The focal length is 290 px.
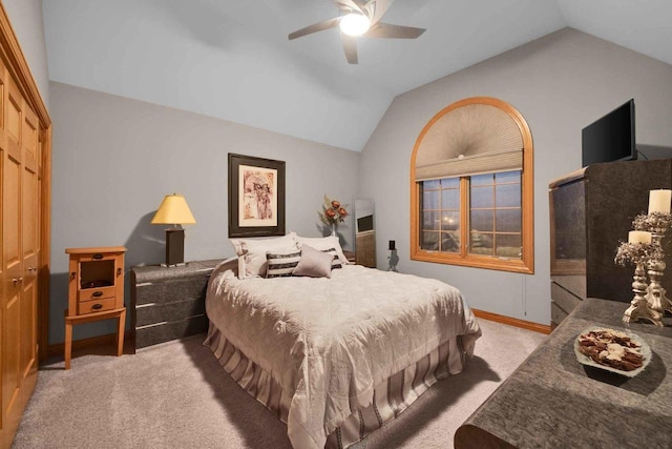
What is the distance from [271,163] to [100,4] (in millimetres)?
2233

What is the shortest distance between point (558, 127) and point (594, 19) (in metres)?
0.96

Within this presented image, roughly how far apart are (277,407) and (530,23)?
4239 millimetres

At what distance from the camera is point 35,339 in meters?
2.20

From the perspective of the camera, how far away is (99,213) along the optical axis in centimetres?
289

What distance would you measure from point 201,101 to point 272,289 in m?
2.50

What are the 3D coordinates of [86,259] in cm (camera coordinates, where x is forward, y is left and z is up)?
(245, 214, -30)

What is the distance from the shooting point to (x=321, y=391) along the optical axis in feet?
4.73

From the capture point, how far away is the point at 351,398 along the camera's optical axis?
157 centimetres

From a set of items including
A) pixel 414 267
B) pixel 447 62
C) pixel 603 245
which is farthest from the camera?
pixel 414 267

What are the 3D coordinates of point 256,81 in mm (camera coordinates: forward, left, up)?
(3500, 970, 1748)

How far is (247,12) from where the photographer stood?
8.77 ft

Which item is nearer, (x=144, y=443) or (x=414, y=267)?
(x=144, y=443)

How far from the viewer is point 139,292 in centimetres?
267

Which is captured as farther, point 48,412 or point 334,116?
point 334,116

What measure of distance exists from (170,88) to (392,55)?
260 centimetres

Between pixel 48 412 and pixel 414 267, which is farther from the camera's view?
pixel 414 267

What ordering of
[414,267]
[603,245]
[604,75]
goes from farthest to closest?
[414,267], [604,75], [603,245]

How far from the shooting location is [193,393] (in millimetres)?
2076

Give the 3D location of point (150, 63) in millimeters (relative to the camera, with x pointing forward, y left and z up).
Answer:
(2873, 1862, 1614)

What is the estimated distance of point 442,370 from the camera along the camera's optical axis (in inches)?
90.7

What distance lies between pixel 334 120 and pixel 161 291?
10.9 ft

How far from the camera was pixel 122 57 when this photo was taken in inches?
108
